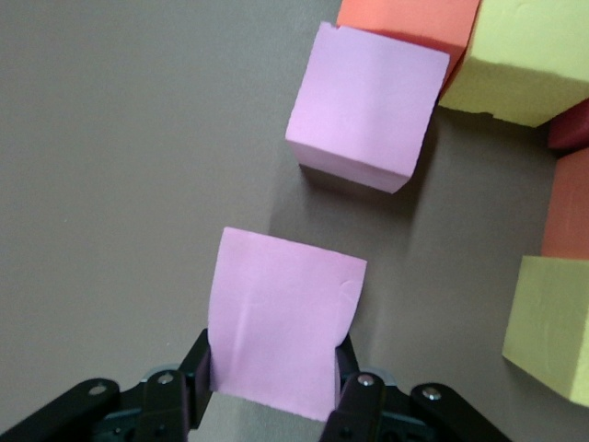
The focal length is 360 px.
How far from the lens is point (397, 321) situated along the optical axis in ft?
0.70

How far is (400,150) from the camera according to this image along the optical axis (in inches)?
6.38

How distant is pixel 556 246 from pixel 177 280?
8.84 inches

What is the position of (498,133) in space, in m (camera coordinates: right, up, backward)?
(0.120, 0.055, -0.211)

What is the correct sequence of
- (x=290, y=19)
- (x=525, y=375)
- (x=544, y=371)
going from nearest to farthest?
(x=544, y=371)
(x=525, y=375)
(x=290, y=19)

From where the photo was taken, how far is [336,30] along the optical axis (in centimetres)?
16.7

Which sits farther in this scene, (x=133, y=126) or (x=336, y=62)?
(x=133, y=126)

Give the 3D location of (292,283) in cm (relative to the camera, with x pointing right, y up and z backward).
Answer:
(-0.2, -2.3, -14.2)

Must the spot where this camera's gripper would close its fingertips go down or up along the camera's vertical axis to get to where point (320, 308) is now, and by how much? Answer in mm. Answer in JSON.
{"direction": "up", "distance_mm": 29}

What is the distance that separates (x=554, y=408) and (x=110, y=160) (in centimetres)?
31.5

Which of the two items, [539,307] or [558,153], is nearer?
[539,307]

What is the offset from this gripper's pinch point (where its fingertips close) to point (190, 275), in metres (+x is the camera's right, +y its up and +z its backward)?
(-0.060, 0.029, -0.070)

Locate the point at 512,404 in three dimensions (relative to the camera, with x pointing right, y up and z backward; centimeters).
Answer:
(12.4, -10.4, -20.4)

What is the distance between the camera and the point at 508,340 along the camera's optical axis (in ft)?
0.66

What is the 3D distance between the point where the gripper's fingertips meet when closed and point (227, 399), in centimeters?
8.7

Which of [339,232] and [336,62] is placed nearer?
[336,62]

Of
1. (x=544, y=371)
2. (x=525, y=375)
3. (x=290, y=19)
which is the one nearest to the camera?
(x=544, y=371)

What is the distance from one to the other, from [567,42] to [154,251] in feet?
0.82

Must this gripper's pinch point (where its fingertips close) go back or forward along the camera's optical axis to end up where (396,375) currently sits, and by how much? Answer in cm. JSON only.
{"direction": "forward", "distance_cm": 4.9}

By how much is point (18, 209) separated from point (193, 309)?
0.15 m

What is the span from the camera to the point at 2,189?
0.26 m

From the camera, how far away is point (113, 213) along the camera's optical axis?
243 mm

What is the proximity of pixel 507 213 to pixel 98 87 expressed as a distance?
281 mm

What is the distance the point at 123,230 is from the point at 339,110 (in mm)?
167

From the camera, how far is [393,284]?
21.5 cm

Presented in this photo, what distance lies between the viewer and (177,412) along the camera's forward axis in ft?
0.30

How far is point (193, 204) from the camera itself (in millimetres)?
235
